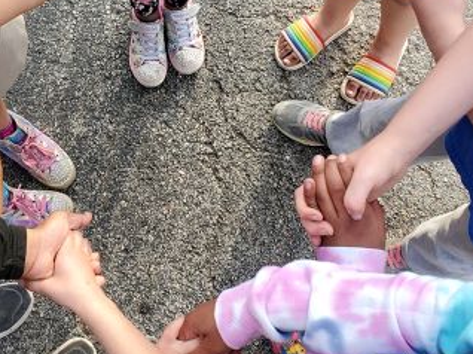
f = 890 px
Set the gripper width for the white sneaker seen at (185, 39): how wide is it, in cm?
7.5 centimeters.
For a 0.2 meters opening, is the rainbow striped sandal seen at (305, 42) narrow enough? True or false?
True.
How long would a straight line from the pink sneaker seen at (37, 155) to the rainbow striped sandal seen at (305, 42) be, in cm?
63.9 centimeters.
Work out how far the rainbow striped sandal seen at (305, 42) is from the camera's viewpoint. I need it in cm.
197.7 centimeters.
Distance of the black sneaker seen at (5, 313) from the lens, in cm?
172.2 centimeters.
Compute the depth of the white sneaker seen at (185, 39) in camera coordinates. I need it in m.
1.945 meters.
